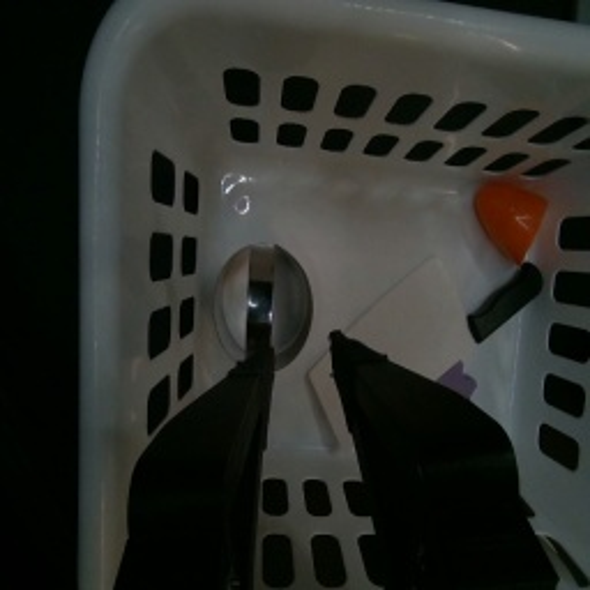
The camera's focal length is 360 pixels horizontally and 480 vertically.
Next: the surface at (144, 515) or the surface at (411, 358), which is closer to the camera?
the surface at (144, 515)
Determine the distance from the surface at (144, 515) to the surface at (411, 358).
20.4 centimetres
